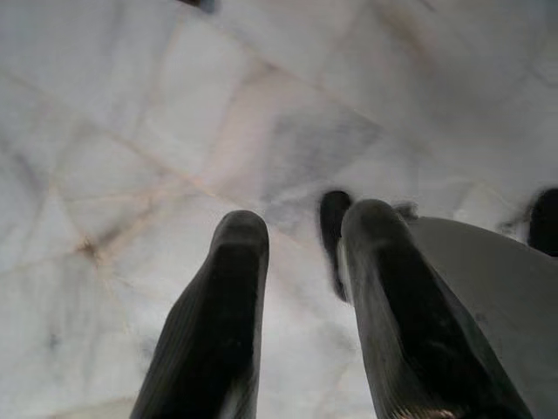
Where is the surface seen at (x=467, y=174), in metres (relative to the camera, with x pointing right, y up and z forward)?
(0.310, 0.055, 0.588)

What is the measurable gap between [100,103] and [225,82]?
0.228 meters

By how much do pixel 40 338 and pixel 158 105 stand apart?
494mm

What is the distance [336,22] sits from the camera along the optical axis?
58.6 centimetres

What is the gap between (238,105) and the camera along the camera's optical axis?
61.1 centimetres

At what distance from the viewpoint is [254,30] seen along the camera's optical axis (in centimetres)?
59.9

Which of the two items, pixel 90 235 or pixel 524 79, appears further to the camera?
pixel 90 235

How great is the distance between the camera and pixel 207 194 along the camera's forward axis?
2.039ft

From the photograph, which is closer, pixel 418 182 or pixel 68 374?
pixel 418 182

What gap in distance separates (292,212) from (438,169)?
0.253 m

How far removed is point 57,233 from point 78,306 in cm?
14.2

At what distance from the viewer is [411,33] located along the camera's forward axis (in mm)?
579

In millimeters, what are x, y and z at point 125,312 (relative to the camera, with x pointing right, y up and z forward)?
(-287, -194, 653)

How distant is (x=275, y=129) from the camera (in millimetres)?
605

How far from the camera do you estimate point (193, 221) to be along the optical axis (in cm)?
62.7

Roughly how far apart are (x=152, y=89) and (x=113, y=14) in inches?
5.88

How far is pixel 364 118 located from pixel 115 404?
691 millimetres

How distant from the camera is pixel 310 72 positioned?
0.597 m

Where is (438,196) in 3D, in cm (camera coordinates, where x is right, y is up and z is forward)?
(26.2, 1.8, 59.3)

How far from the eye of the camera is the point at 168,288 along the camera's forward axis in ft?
2.098
